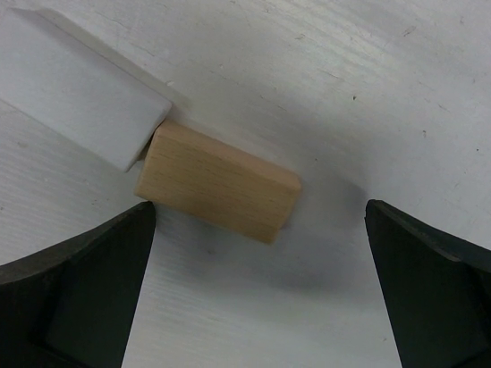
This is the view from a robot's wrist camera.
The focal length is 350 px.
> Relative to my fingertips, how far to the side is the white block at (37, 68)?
I'd say 0.075 m to the left.
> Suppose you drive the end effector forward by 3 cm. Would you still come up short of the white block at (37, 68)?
no
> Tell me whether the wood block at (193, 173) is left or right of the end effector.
The answer is left.
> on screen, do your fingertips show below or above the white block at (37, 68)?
The fingertips appear below the white block at (37, 68) in the photo.
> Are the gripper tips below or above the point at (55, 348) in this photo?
The gripper tips appear above the point at (55, 348) in the photo.
